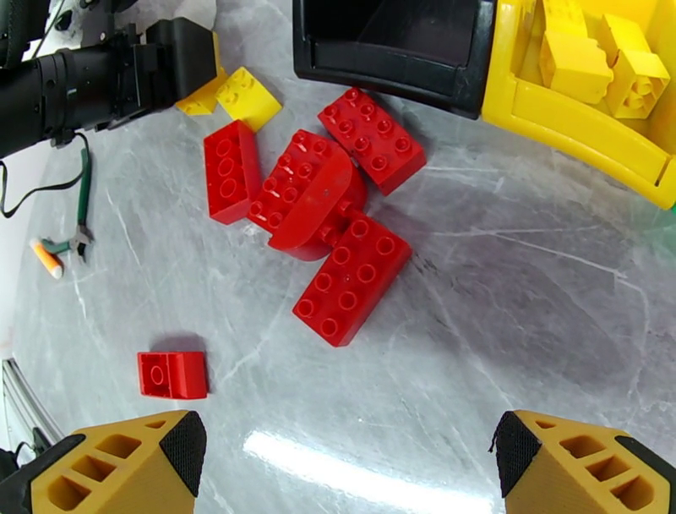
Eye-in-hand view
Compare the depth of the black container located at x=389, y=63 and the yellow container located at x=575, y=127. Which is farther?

The black container is further away.

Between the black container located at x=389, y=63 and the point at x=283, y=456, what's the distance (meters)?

My estimate is 0.237 meters.

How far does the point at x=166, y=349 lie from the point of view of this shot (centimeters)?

It's 23.3 centimeters away.

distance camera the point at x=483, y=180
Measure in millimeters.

The point at x=483, y=180 sits about 185 millimeters away.

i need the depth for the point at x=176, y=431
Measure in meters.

The depth is 0.075 meters.

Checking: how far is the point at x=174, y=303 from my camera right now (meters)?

It's roughly 0.238 meters from the lens.

